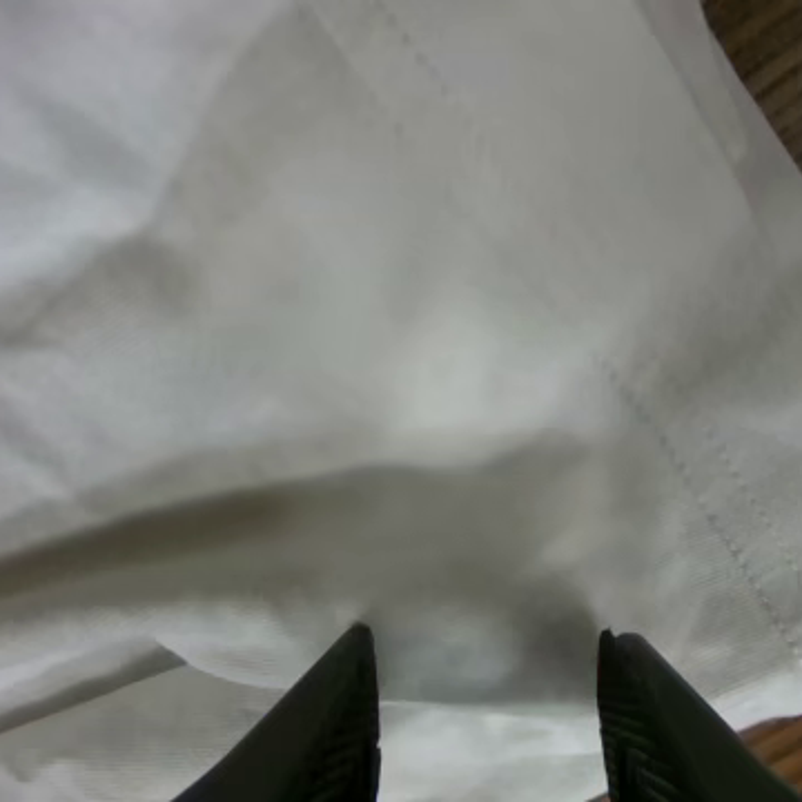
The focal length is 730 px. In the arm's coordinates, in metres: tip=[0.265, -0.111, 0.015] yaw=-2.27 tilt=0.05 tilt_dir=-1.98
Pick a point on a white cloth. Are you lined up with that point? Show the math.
White cloth: pixel (341, 319)
Going straight down, the gripper lands at: (498, 553)
Gap right in the picture ≈ -0.021 m
Gap up in the picture ≈ 0.040 m
Picture right, in the arm's axes = (cos(yaw), sin(yaw)) = (cos(-2.27), sin(-2.27)) = (-0.644, -0.765)
Picture up, in the arm's axes = (-sin(yaw), cos(yaw)) = (0.765, -0.644)
Move = gap right × picture right + gap up × picture up = -0.021 × (-0.644, -0.765) + 0.040 × (0.765, -0.644) = (0.044, -0.010) m
Target = tip + move = (0.265, -0.111) + (0.044, -0.010) = (0.309, -0.121) m
Length of the move = √(0.044² + (-0.010)²) = 0.045 m
Lined up (within 0.02 m)? 0.045 ≥ 0.02, so no
